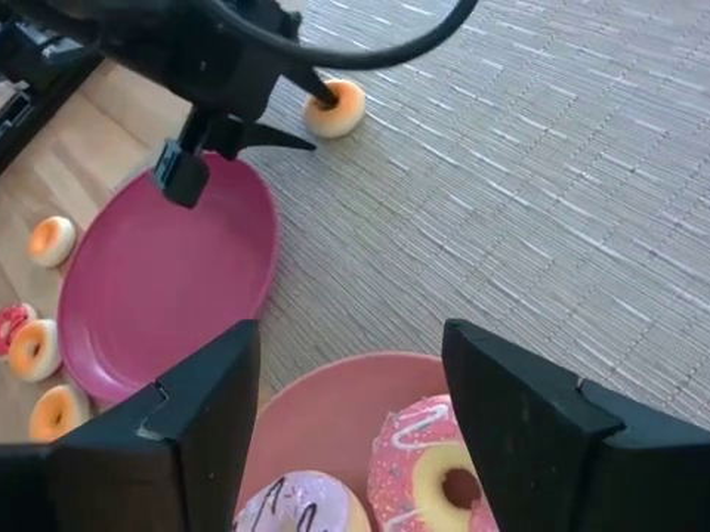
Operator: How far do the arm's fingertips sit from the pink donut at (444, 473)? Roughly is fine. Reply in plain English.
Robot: Straight-line range from the fingertips to the pink donut at (444, 473): 14 centimetres.
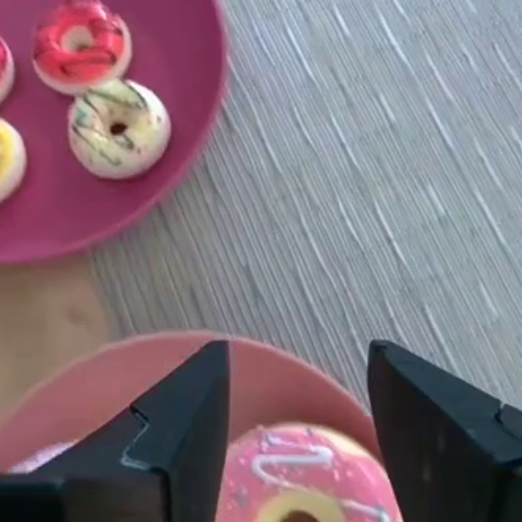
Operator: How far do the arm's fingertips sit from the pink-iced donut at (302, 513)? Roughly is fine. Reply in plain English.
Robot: Straight-line range from the fingertips to the pink-iced donut at (302, 513): 11 centimetres.
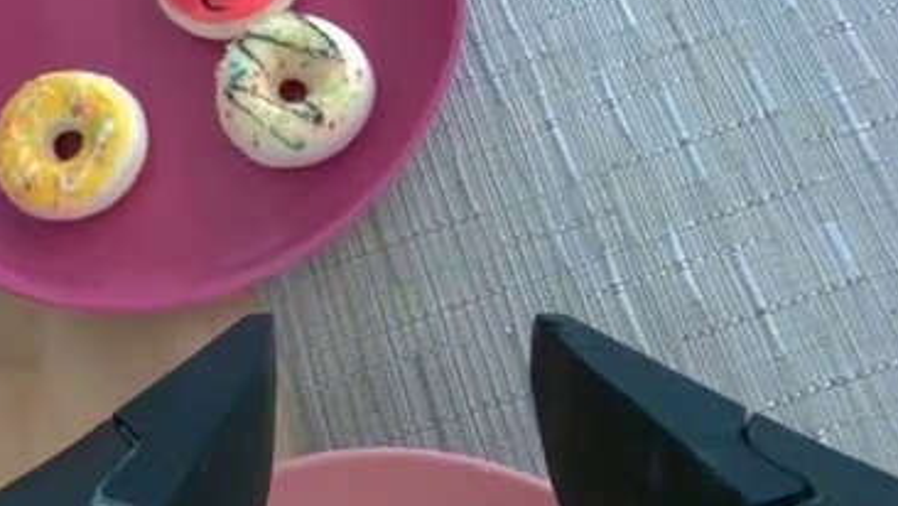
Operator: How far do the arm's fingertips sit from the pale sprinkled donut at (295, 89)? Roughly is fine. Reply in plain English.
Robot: Straight-line range from the fingertips to the pale sprinkled donut at (295, 89): 15 centimetres.
